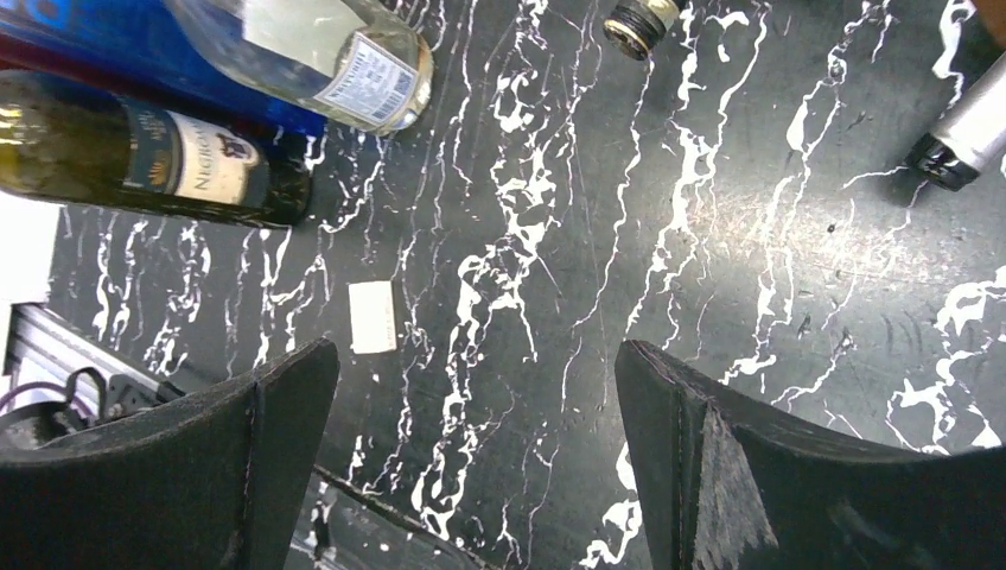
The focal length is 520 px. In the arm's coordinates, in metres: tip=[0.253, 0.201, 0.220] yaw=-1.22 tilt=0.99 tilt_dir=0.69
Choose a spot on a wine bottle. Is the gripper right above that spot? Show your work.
Wine bottle: pixel (99, 149)
Going straight down, the gripper lands at: (630, 328)
Offset right in the picture ≈ -0.268 m
Offset up in the picture ≈ 0.106 m
Picture right, in the arm's axes = (cos(yaw), sin(yaw)) = (cos(-1.22), sin(-1.22)) = (0.344, -0.939)
Picture up, in the arm's axes = (-sin(yaw), cos(yaw)) = (0.939, 0.344)
Move = offset right · picture right + offset up · picture up = -0.268 · (0.344, -0.939) + 0.106 · (0.939, 0.344) = (0.007, 0.288) m
Goal = tip + move = (0.253, 0.201) + (0.007, 0.288) = (0.260, 0.489) m
Distance to move = √(0.007² + 0.288²) = 0.288 m
Lined up (within 0.02 m)? 0.288 ≥ 0.02, so no
